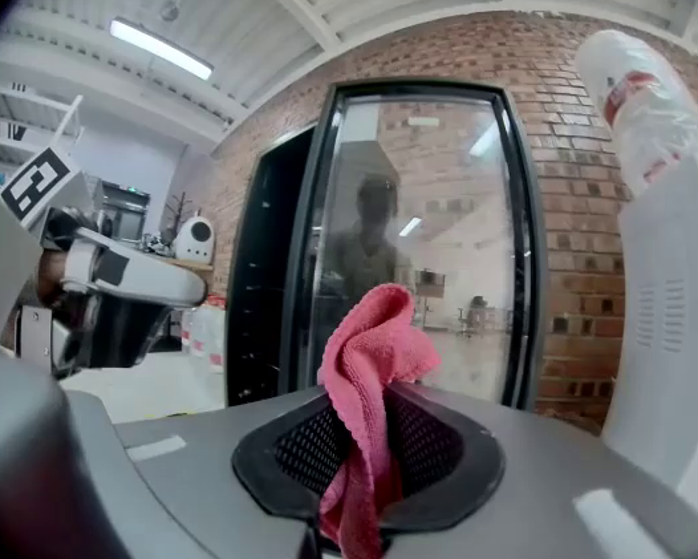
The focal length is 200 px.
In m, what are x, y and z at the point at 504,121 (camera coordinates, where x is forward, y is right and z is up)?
(0.245, 0.274, 0.293)

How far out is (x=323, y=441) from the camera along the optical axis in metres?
0.07

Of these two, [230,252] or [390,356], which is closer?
[390,356]

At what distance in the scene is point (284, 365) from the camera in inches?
11.30

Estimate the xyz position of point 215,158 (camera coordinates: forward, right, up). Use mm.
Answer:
(2223, -1802, 1599)

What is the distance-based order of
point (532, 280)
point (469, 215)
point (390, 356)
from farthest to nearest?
point (469, 215)
point (532, 280)
point (390, 356)

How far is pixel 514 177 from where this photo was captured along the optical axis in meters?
0.24

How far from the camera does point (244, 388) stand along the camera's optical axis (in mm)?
562

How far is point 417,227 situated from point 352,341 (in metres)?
0.25

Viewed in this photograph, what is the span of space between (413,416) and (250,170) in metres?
1.88

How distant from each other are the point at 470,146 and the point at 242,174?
1831 mm

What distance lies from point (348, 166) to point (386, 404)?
36.2cm

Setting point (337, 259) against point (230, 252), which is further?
point (230, 252)

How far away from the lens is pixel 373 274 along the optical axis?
0.30 m

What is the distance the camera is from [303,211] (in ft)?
1.01

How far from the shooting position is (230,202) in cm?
159.0

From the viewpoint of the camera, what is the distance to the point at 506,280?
239mm
